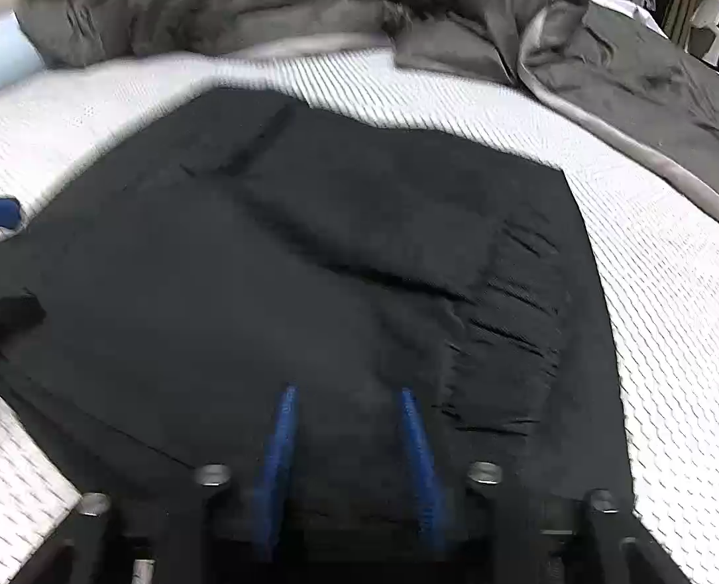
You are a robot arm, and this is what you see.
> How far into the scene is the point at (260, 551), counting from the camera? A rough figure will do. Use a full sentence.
From the viewpoint of this photo, the point at (260, 551) is 6 cm away.
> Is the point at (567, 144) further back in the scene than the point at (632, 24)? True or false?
false
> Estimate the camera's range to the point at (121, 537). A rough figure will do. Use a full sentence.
In camera coordinates, the point at (121, 537) has a depth of 6 cm.
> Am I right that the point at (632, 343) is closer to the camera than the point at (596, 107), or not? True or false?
true
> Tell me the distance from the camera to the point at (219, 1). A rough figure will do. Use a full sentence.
The estimated depth of the point at (219, 1) from the camera is 47 cm.
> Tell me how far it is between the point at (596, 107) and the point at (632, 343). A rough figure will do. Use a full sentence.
A string stretched from the point at (596, 107) to the point at (632, 343) would measure 39 cm.
